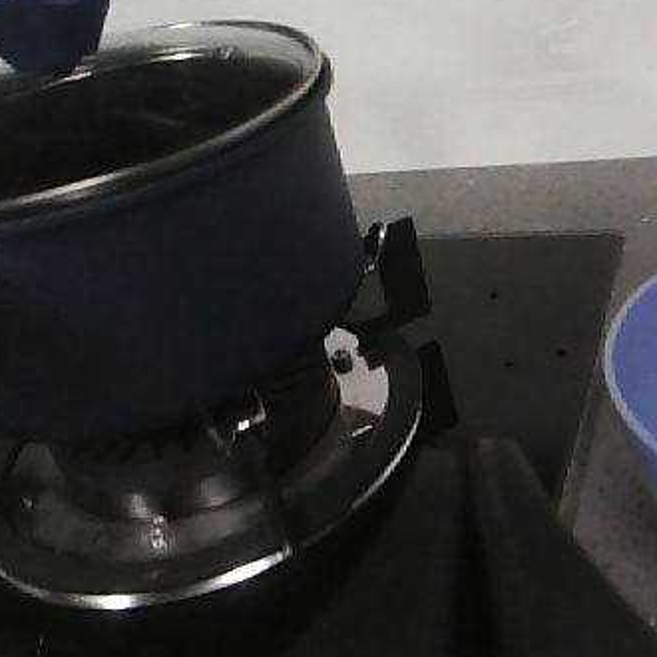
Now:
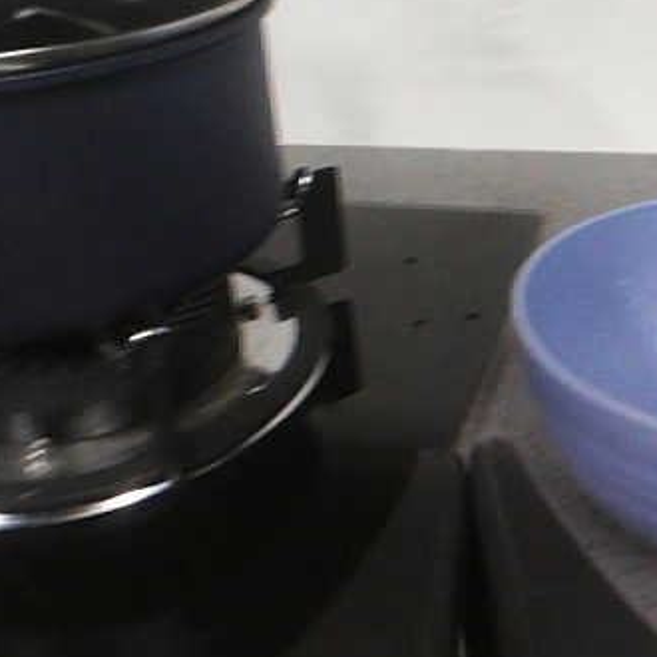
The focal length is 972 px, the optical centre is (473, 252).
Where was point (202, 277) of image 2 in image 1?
[290, 357]
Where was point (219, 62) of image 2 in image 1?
[287, 154]
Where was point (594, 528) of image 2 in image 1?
out of view
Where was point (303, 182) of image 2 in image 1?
[379, 236]
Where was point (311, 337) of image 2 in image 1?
[403, 388]
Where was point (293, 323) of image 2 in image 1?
[385, 373]
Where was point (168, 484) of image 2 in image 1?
[283, 555]
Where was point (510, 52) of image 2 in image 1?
[573, 64]
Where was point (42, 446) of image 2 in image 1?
[161, 525]
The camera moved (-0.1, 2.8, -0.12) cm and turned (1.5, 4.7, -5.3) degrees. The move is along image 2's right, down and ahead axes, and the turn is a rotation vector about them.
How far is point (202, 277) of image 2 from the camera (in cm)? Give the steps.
Match in image 1: (290, 357)
Lens distortion: small
Corrected for the turn = (290, 357) rotated by (-1.5, -4.7, 5.3) degrees = (195, 364)
Shift in y = 364 − 277 = 87 px
Pixels from centre = 364 − 252 = 112 px
Depth = (focal length × move down − pixels from centre × move ahead) ÷ shift = (972 × 2.8 − 112 × (-0.12)) ÷ 87 = (2721.6 − (-13.44)) ÷ 87 = 2735.04 ÷ 87 = 31.4 cm
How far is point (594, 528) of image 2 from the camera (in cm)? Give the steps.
Match in image 1: out of view, so can't triangulate
Depth by eye ≈ 30.4 cm
